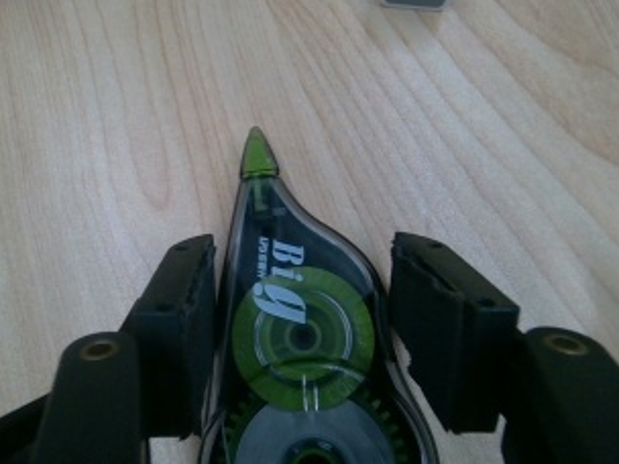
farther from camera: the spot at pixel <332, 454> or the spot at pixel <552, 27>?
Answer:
The spot at pixel <552, 27>
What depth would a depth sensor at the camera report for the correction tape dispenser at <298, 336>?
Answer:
About 3.3in
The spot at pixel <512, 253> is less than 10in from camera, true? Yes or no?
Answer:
Yes
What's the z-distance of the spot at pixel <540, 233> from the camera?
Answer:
About 4.7in
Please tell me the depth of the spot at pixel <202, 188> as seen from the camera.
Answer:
About 4.6in
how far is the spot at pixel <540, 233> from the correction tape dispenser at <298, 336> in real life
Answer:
About 2.9in
